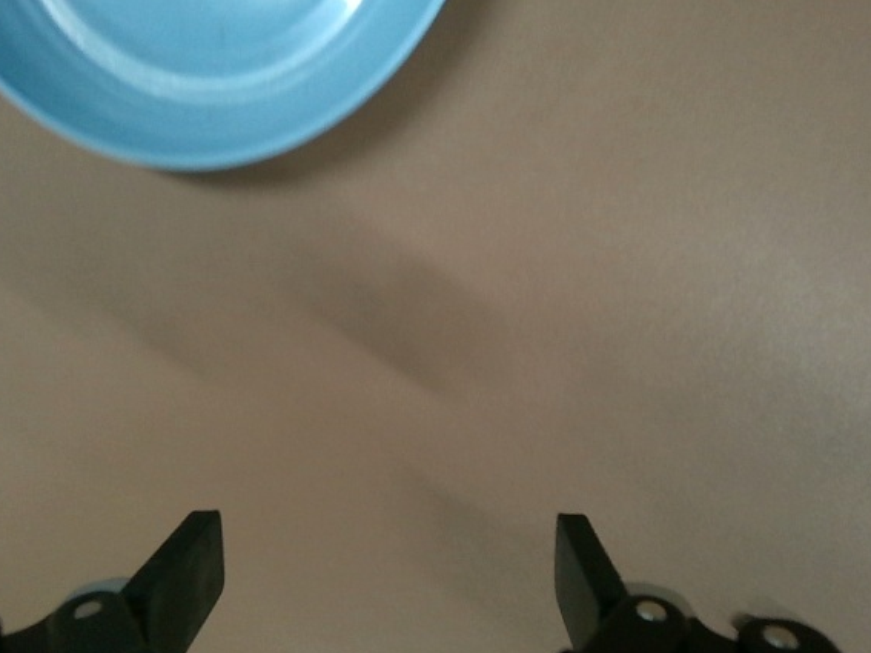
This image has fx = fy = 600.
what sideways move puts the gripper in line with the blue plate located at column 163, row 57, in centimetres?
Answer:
left 8.2 cm
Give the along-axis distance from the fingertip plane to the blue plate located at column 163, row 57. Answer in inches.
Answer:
2.2 in
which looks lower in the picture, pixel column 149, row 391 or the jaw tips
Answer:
the jaw tips
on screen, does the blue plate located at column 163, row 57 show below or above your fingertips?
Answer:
above
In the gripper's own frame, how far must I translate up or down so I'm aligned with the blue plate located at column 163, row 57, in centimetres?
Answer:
up 15.2 cm
